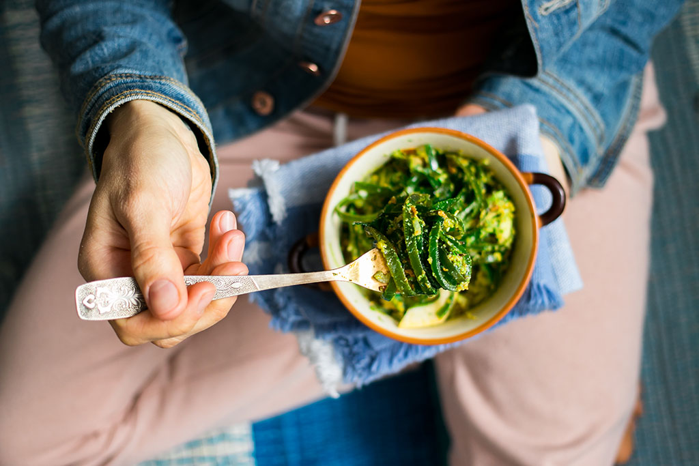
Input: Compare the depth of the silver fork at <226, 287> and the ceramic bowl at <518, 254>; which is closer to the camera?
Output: The silver fork is in front.
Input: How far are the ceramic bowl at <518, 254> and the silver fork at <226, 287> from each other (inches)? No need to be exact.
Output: Straight line: 8in.
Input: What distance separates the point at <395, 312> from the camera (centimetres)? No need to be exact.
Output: 43cm or so.
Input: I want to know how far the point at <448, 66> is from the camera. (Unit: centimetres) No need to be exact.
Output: It's 54cm away.
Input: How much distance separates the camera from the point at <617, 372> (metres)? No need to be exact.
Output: Roughly 0.55m from the viewpoint.
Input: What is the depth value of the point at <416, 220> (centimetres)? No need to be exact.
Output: That's 38cm.
